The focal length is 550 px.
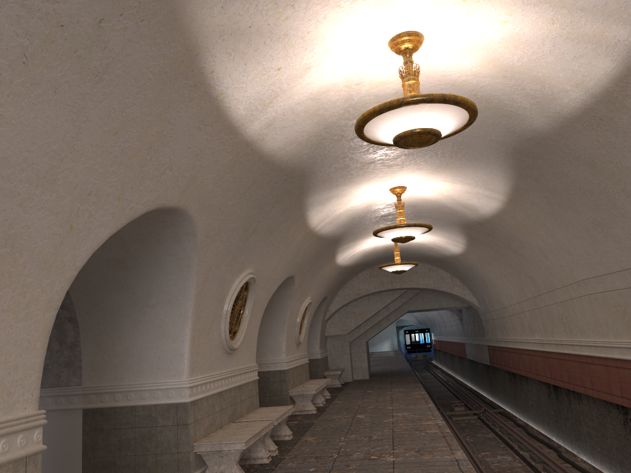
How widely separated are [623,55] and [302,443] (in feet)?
22.4

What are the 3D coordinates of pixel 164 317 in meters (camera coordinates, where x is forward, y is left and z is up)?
(6.34, 1.76, -0.94)

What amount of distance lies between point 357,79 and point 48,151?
296 centimetres

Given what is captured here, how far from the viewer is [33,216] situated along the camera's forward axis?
10.9 feet

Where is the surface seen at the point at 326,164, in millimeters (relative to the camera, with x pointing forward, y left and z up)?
(7135, -141, 945)

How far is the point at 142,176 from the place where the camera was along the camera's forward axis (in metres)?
4.23

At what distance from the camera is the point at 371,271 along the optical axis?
738 inches

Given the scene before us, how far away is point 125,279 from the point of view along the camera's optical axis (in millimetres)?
6210

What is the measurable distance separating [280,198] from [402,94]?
2.25 meters

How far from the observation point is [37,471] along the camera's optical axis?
139 inches

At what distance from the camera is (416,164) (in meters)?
8.11

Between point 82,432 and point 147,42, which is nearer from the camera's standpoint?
point 147,42

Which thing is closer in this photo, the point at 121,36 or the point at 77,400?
the point at 121,36

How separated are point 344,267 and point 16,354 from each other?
12.5 meters

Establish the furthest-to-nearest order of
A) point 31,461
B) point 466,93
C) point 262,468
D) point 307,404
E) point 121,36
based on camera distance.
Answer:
point 307,404 → point 262,468 → point 466,93 → point 31,461 → point 121,36

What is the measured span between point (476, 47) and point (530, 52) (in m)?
0.45

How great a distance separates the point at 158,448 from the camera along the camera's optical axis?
6.16 metres

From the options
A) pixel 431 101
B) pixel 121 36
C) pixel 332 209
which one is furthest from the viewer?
pixel 332 209

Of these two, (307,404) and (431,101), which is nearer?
(431,101)

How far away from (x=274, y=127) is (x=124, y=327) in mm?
3004

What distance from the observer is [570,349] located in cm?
996

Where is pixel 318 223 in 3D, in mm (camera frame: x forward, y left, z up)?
(9661, -60, 223)

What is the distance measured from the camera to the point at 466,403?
19.5 m
